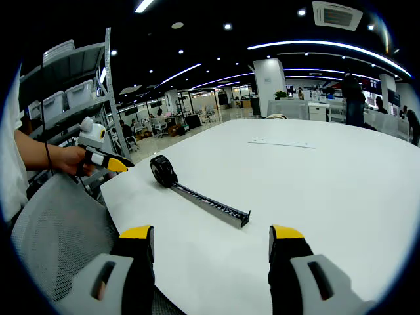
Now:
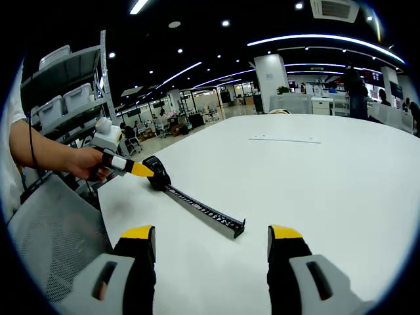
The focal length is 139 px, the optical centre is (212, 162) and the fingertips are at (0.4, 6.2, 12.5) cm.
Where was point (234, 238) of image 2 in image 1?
[241, 227]
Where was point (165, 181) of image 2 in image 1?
[172, 179]
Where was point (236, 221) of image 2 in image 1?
[242, 212]
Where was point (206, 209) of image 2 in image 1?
[214, 203]
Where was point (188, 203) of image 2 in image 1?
[197, 198]
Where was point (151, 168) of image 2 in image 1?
[160, 167]
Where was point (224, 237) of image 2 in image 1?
[232, 227]
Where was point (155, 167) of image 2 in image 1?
[164, 166]
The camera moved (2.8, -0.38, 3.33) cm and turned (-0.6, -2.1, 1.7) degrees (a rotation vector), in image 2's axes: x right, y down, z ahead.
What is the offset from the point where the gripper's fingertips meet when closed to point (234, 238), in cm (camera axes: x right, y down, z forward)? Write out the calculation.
In image 1: (241, 227)
Lens distortion: too large to triangulate
Depth ≈ 17.5 cm
Right of the camera ≈ 3.2 cm
Down from the camera ≈ 10.8 cm
Offset = (right, down, depth) - fingertips = (3.2, 10.8, 17.5) - (0.4, 6.2, 12.5) = (2.8, 4.6, 5.0) cm
Between the fingers? no
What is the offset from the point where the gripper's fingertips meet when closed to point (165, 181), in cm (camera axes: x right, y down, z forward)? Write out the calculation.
In image 1: (172, 179)
Lens distortion: too large to triangulate
Depth ≈ 34.9 cm
Right of the camera ≈ -12.4 cm
Down from the camera ≈ 5.0 cm
Offset = (right, down, depth) - fingertips = (-12.4, 5.0, 34.9) - (0.4, 6.2, 12.5) = (-12.8, -1.2, 22.4) cm
Between the fingers? no
